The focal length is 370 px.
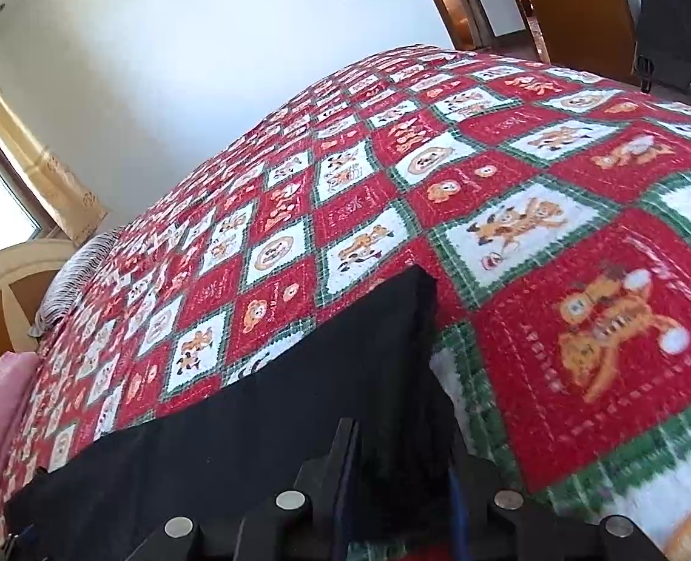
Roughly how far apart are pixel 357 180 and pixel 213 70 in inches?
85.04

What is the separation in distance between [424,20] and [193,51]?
143.3cm

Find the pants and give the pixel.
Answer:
(268,417)

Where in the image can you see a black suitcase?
[688,16]

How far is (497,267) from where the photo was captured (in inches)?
6.67

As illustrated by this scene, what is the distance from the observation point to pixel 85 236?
1.734 meters

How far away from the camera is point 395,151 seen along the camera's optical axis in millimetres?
438

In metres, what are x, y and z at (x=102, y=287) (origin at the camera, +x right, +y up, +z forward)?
(-0.714, 0.007, 0.926)

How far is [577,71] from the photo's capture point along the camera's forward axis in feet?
1.370

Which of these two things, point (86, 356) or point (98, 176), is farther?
point (98, 176)

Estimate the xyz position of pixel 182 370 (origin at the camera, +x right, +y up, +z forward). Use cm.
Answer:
(-16.0, -8.2, 33.0)

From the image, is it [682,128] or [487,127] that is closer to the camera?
[682,128]

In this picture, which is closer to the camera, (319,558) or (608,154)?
(319,558)

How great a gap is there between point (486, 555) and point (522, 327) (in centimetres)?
9.1

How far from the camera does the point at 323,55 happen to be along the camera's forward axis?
202.7cm

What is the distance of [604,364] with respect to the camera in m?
0.090

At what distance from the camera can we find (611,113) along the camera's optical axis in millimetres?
245

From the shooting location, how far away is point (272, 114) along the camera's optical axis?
140.0 cm

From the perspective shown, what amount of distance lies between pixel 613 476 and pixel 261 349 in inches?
9.80
